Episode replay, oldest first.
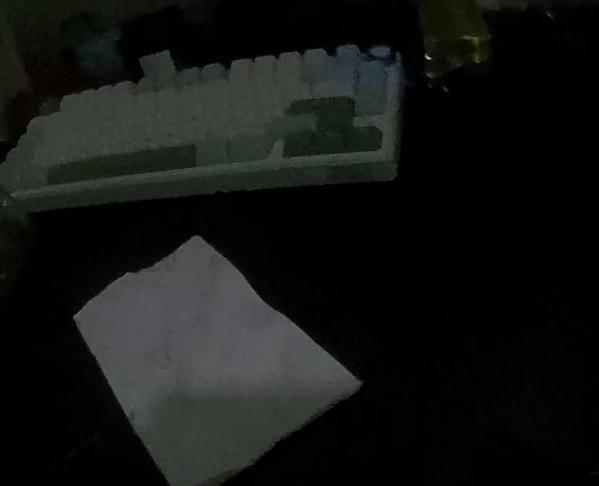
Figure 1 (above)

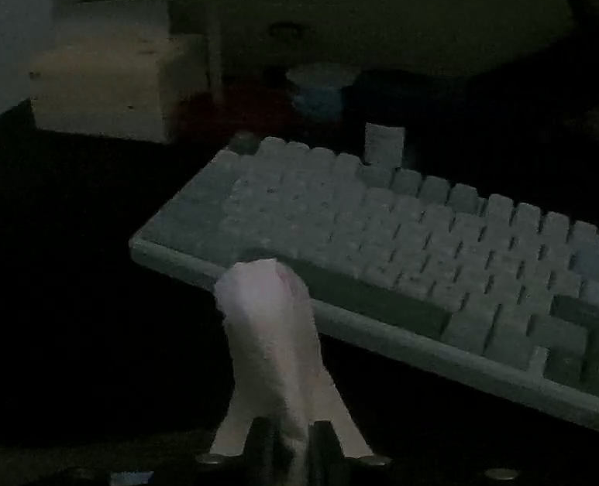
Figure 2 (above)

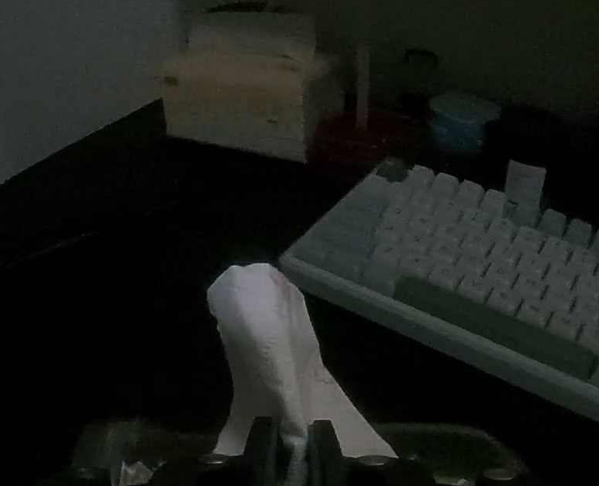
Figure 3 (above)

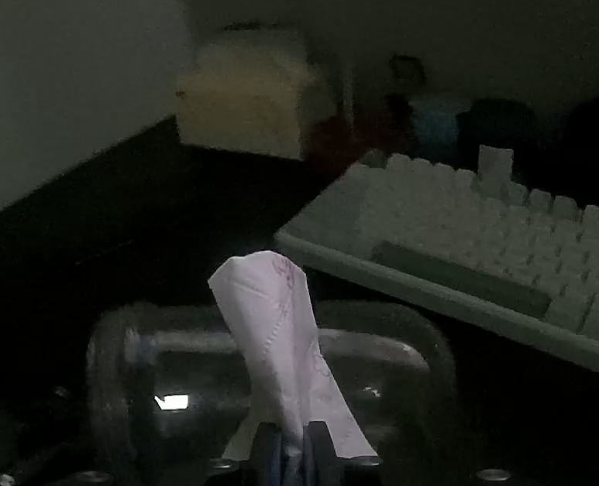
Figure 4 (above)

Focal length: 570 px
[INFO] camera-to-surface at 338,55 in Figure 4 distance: 0.66 m
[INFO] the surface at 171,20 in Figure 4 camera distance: 0.79 m
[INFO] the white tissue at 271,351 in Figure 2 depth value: 0.14 m
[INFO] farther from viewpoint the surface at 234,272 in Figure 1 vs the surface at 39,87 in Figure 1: The surface at 39,87 in Figure 1
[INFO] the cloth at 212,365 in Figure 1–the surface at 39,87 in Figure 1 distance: 0.40 m
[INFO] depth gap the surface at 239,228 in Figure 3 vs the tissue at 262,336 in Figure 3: 0.28 m
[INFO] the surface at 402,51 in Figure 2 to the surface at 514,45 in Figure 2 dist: 0.11 m
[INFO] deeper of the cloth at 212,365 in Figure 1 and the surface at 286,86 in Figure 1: The surface at 286,86 in Figure 1
